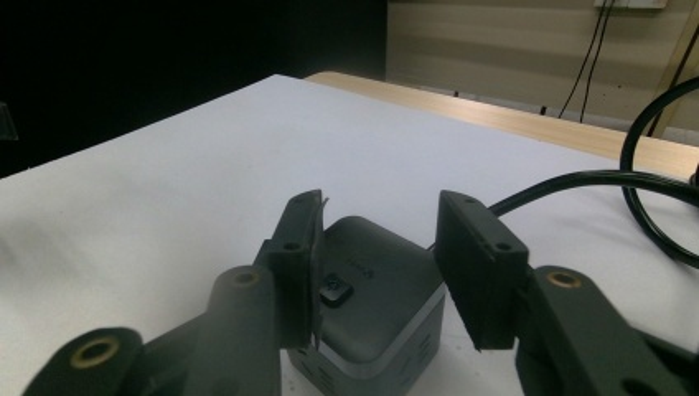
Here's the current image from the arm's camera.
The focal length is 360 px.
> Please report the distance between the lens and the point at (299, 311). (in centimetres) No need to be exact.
8 cm
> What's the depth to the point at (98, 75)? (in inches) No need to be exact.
24 in
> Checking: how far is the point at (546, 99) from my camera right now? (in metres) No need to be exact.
1.27 m
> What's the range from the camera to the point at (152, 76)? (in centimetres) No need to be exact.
68 cm
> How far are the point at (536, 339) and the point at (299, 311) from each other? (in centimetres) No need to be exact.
5 cm
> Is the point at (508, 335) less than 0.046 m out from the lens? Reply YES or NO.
NO
